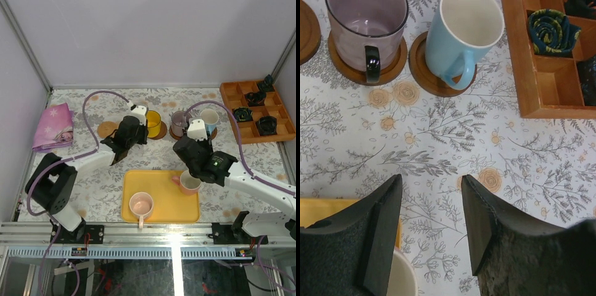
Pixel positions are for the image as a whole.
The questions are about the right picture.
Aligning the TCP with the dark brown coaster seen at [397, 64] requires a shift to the left.
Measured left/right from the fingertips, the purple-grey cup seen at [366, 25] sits 9 cm left.
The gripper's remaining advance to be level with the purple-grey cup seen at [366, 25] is 27 cm.
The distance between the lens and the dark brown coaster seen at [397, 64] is 35 cm.
